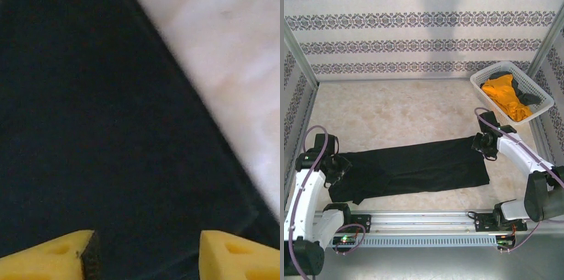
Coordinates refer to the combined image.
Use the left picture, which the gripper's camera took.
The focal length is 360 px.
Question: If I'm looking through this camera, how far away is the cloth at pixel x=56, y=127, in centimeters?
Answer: 16.6 centimeters

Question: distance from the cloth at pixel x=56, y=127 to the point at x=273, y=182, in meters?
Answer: 0.100 meters

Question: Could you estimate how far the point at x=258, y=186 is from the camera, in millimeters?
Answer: 159 millimeters

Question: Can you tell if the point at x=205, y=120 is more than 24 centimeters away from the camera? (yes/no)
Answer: No

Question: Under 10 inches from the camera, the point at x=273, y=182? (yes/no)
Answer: Yes

